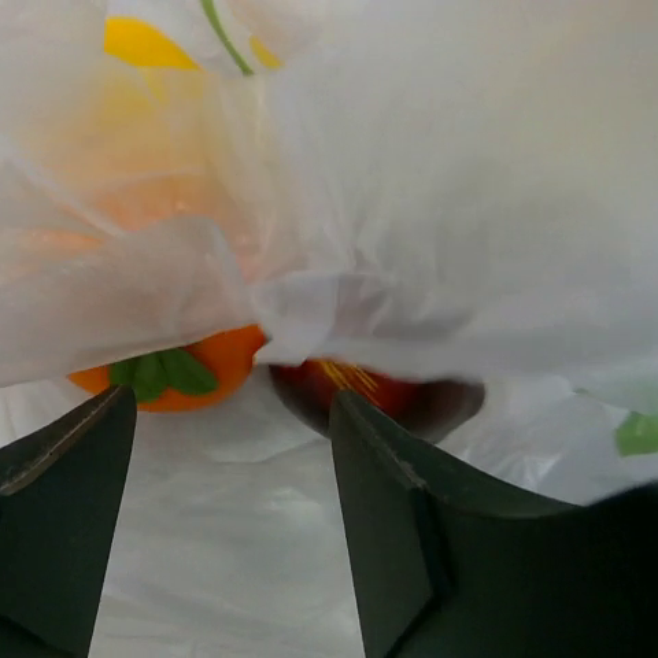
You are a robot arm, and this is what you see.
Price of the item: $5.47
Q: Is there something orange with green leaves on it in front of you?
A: Yes, there is an orange item with green leaves on it.
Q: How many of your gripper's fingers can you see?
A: Two of my gripper's fingers are visible.
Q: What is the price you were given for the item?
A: The price given for the item is $5.47.
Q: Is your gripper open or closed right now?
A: It is open.
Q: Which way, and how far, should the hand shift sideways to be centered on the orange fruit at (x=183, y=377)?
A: Something like 0.019 m left.
